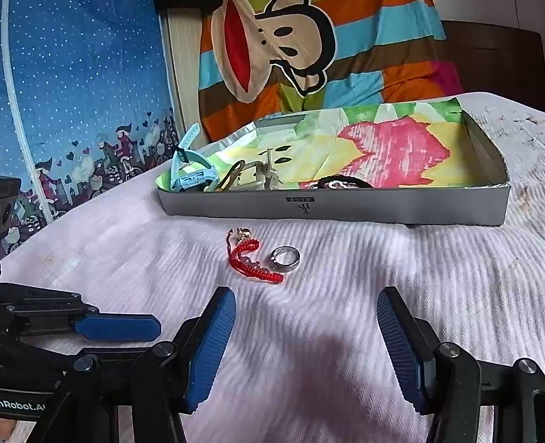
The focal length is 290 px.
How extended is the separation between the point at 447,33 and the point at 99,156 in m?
1.678

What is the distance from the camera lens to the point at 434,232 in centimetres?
17.1

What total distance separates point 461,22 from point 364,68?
0.658 metres

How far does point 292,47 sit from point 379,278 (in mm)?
1461

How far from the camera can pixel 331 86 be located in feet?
3.950

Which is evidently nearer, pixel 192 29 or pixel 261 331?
pixel 261 331

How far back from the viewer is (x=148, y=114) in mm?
1036

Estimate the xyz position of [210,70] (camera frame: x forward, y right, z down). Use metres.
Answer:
(1.328, -0.339, -0.773)

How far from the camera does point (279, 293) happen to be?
16.8 centimetres

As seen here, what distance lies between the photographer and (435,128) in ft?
1.029

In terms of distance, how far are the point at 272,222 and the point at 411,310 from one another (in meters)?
0.135

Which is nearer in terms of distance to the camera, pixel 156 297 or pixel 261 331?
pixel 261 331

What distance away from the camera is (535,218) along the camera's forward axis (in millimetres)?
145

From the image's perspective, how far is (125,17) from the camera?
0.823 metres

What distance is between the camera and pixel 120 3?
783 millimetres

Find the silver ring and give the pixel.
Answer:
(285, 255)

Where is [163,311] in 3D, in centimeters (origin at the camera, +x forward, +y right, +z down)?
(18.4, -7.7, 6.2)

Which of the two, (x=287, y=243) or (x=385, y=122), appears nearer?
(x=287, y=243)
